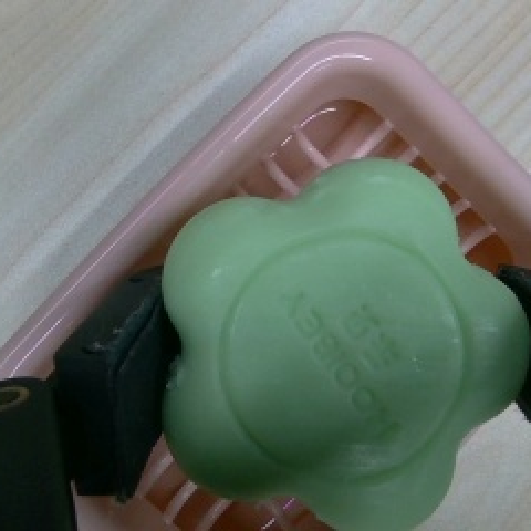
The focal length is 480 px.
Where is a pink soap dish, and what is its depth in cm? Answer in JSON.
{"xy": [350, 102], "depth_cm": 11.7}
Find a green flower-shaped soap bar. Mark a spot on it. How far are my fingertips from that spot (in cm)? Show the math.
Where the fingertips would meet: at (335, 297), depth ≈ 11.4 cm
Green flower-shaped soap bar: at (355, 337), depth ≈ 7.0 cm
Ahead = object depth - fingertip depth = 7.0 - 11.4 = -4.4 cm
Right of the fingertips ≈ -0.1 cm
Down from the fingertips ≈ 0.3 cm
Distance = √(ahead² + right² + down²) = √((-4.4)² + (-0.1)² + 0.3²) = 4.4 cm
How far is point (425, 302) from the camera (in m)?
0.070
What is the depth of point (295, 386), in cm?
7.1
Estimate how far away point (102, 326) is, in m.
0.072
